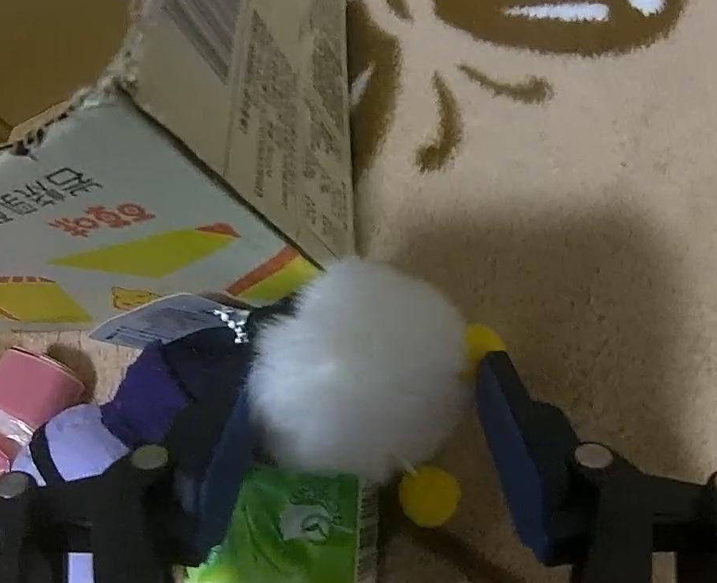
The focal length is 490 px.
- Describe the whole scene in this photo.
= A two-jawed black and blue gripper is positioned around a fluffy white ball with small yellow balls beside it. Nearby are an open cardboard box, a purple soft item with a tag, a green packet and a pink object. They all lie on a tan surface with brown markings.
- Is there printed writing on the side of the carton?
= Yes, the carton has printed writing on its side.
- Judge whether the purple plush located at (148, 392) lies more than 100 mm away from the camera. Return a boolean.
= true
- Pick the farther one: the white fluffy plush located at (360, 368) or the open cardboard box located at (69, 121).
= white fluffy plush
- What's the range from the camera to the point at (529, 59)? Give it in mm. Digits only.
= 159
